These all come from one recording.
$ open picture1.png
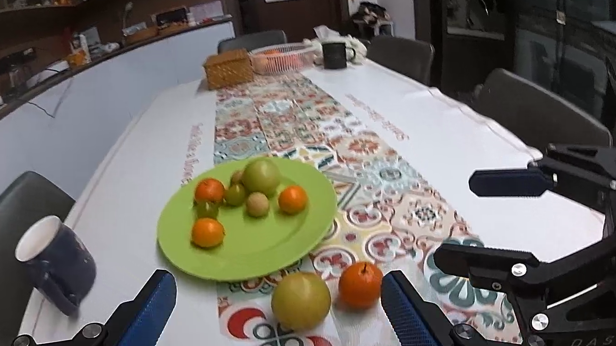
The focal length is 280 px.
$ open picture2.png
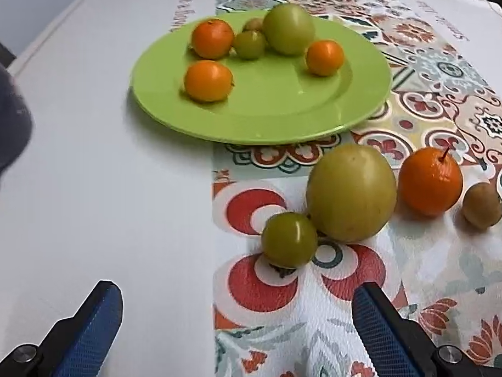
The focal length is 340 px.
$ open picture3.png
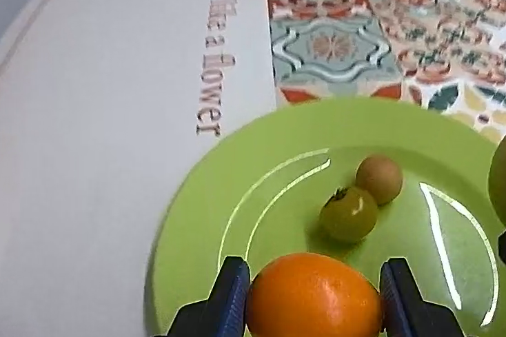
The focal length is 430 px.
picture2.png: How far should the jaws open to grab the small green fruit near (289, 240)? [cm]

2.8 centimeters

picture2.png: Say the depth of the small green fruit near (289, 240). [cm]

15.7 centimeters

